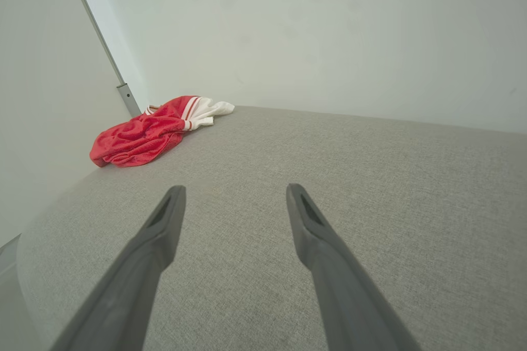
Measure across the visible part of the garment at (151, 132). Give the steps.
Physical span ≈ 25.3 cm
Endpoints: (95, 163), (212, 100)
Span in pixels = sqrt((212 - 95)^2 + (163 - 100)^2) = 133 px
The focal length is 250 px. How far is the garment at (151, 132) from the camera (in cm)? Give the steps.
Distance from the camera = focal length * physical span / span in pixels = 250 * 25.3 / 133 = 47.6 cm
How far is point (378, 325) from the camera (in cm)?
5.6
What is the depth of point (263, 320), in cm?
17.9
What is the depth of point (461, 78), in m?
0.41
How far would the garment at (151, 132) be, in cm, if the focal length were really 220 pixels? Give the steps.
Distance from the camera = focal length * physical span / span in pixels = 220 * 25.3 / 133 = 41.8 cm
